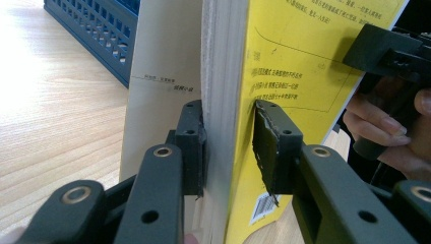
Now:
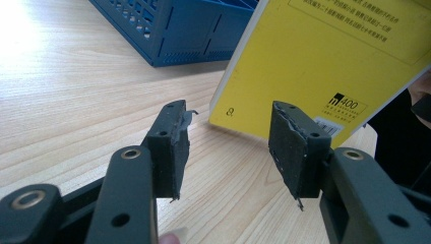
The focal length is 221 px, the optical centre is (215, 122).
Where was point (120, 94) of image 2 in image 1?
[97, 118]
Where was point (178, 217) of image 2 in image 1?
hidden
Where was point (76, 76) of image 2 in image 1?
[53, 105]
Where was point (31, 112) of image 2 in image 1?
[6, 143]
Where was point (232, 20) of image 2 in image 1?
hidden
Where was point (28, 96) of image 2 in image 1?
[4, 127]
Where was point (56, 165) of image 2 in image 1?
[32, 192]
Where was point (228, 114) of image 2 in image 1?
moved
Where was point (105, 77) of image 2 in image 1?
[82, 104]
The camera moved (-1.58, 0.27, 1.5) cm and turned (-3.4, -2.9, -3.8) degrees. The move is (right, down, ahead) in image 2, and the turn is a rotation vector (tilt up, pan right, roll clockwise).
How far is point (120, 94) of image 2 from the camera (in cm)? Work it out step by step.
Match in image 1: (97, 118)
Lens distortion: small
With the camera's turn undone = (97, 118) rotated by (3.4, 2.9, 3.8) degrees = (112, 98)
Disparity in x = 112 − 120 = -8 px, too small to triangulate
Depth ≈ 21.7 cm
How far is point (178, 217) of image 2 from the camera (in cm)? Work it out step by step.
Match in image 1: hidden, so can't triangulate
Depth ≈ 15.3 cm
